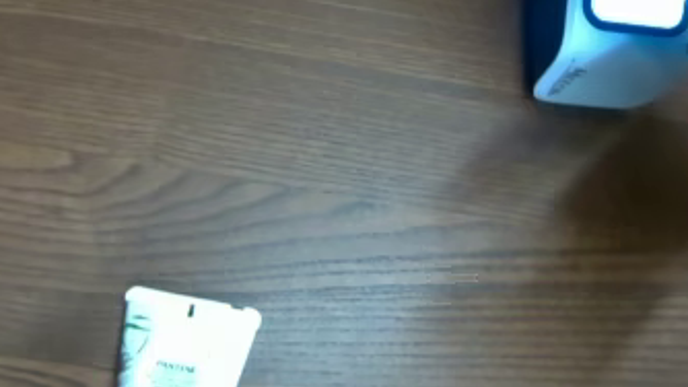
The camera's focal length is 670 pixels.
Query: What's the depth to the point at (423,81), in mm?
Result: 459 mm
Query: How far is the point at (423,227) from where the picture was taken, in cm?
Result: 43.0 cm
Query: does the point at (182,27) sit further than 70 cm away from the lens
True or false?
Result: false
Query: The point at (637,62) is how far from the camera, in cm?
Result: 42.9 cm
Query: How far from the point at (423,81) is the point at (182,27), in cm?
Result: 16.4 cm
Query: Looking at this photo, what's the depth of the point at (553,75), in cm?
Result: 44.2 cm
